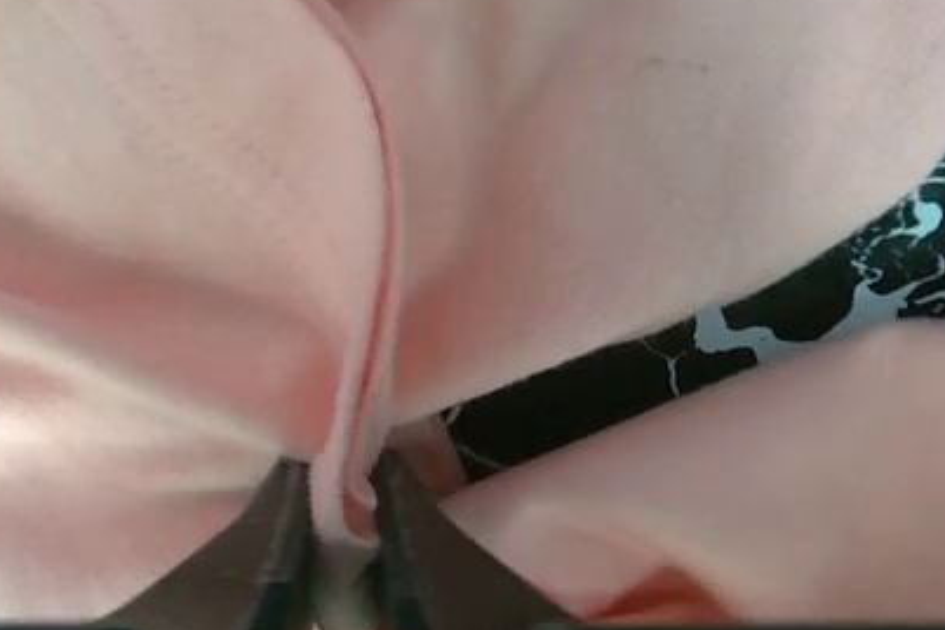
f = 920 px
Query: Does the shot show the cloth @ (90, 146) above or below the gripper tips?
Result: above
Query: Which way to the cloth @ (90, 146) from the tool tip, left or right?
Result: left
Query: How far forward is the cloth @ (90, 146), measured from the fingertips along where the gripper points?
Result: roughly 2.4 cm
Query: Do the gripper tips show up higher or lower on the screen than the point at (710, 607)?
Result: higher
